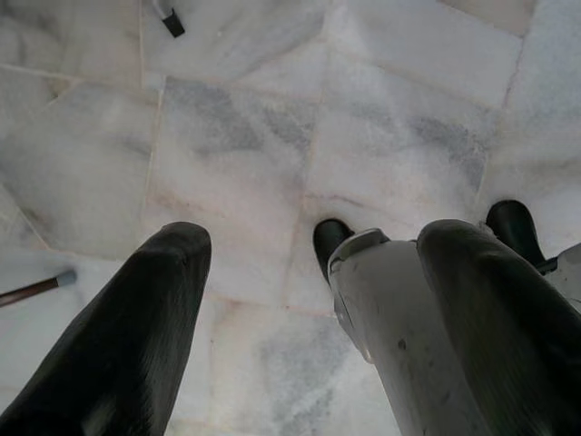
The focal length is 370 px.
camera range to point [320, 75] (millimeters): 598
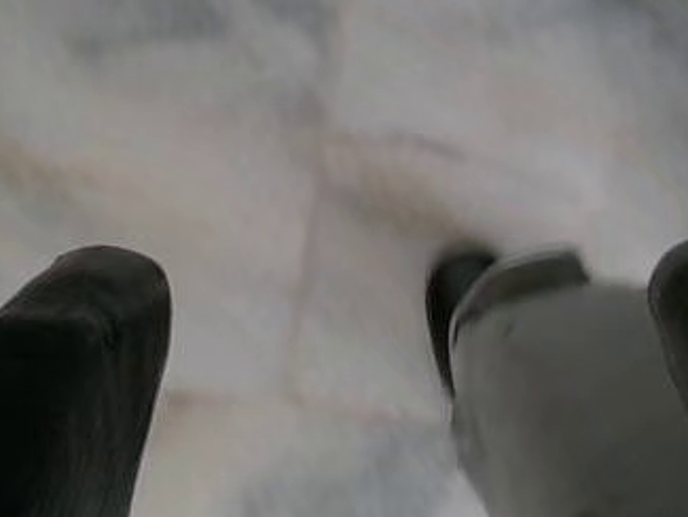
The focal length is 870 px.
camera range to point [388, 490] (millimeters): 621
